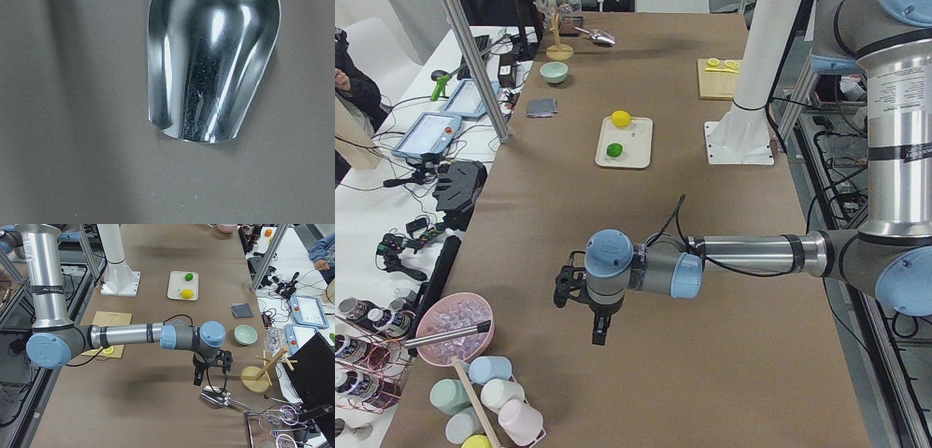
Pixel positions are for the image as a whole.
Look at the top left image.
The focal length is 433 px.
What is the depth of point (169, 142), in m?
0.358
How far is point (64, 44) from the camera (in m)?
0.358
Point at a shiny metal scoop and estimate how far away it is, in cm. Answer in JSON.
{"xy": [214, 59], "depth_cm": 33.0}
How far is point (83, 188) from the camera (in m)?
0.361
